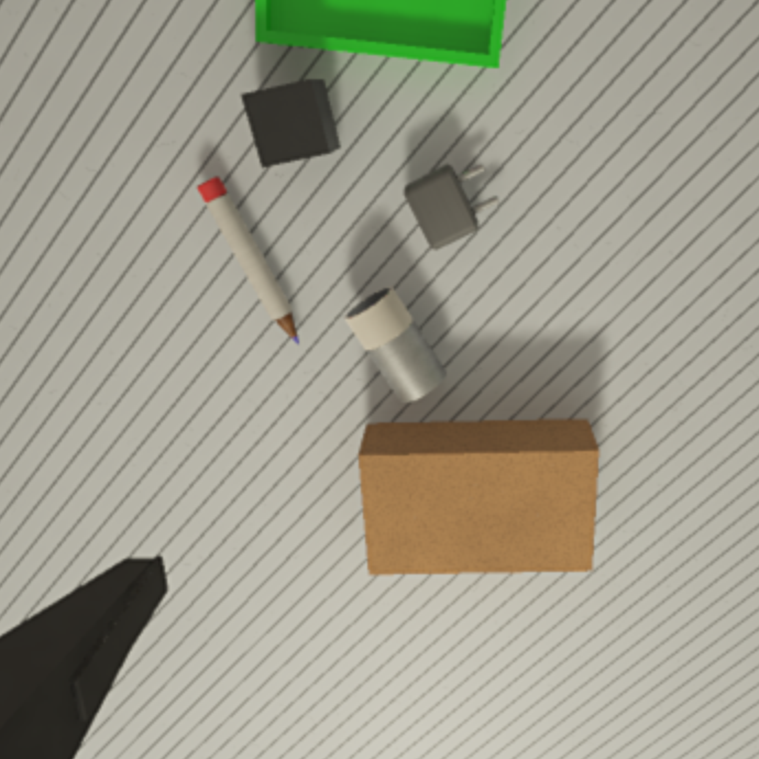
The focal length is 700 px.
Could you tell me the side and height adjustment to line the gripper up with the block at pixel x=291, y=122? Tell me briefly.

Roughly 85 mm left and 73 mm up.

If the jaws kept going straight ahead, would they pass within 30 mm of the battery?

No

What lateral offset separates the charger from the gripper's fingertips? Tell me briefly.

9 mm left.

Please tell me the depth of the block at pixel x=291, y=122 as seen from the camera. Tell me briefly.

Close to 350 mm.

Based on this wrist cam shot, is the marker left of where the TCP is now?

Yes

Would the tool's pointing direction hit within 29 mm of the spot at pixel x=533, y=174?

No

